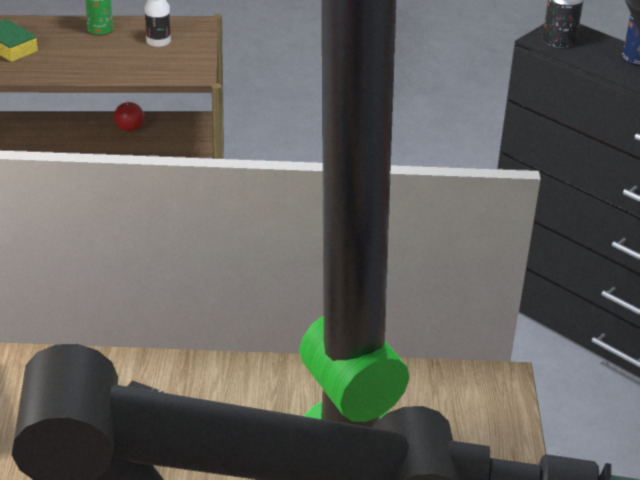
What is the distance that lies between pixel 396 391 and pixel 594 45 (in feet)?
5.032

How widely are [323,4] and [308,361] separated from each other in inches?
18.29

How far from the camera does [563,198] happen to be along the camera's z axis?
2.893 meters

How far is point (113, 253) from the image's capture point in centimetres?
185.0

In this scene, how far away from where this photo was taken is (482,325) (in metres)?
1.918

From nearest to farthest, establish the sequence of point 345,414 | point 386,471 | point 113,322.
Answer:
point 386,471 < point 345,414 < point 113,322

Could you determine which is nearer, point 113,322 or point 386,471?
point 386,471

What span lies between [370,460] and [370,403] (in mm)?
214

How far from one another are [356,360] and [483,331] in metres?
0.527

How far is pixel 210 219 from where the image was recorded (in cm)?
181.1

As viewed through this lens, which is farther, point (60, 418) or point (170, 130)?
point (170, 130)

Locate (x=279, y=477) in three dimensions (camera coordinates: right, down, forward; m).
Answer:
(-0.038, 0.225, 1.227)

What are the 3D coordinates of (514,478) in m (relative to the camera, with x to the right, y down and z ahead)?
(0.194, 0.237, 1.292)

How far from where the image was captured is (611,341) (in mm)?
2984

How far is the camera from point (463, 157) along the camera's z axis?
145.67 inches

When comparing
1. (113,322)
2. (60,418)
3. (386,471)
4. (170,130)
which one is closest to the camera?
(60,418)

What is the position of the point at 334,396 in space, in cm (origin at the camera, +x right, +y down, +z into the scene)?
(1.6, 17.5, 145.0)

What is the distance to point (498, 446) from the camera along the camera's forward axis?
1.588m

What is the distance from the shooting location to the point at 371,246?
4.420 ft

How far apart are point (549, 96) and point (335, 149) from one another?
160.6cm

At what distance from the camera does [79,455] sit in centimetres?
112.1

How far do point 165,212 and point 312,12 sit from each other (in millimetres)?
2688
